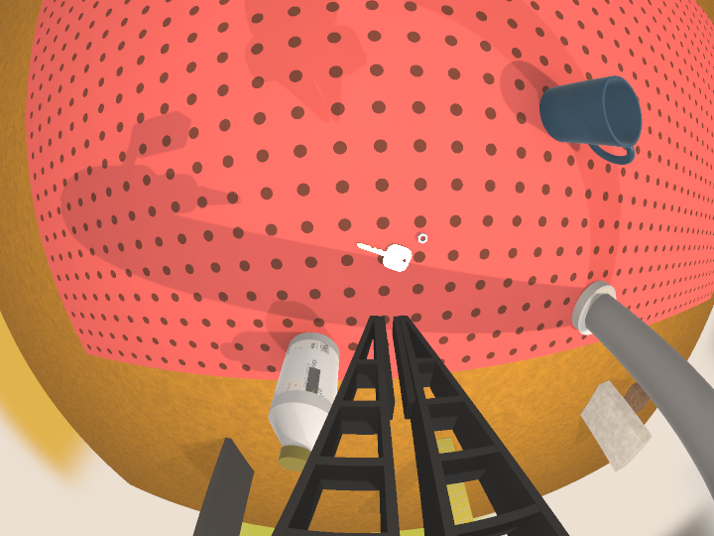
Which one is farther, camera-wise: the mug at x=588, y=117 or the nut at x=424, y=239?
Looks like the nut.

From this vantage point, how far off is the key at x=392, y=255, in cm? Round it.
Around 29 centimetres.

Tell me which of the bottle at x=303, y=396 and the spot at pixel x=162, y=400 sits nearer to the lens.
The bottle at x=303, y=396, it seems.

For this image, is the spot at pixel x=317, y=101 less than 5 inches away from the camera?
No

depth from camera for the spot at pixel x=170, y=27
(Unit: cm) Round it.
It's about 18 centimetres away.

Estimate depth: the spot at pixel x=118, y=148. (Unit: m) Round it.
Approximately 0.24 metres.

